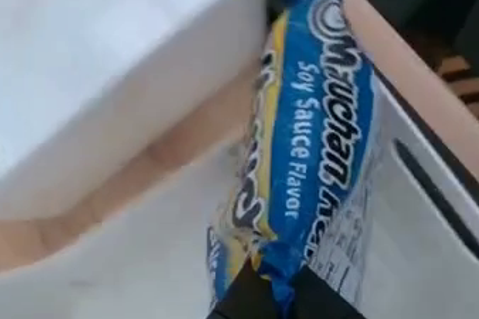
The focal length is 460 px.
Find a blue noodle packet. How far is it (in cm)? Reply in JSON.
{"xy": [289, 223], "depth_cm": 9.6}
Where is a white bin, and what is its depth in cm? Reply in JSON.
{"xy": [68, 38], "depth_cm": 28.4}
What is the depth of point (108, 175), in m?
0.264
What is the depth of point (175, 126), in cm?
26.3
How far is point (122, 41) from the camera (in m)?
0.276
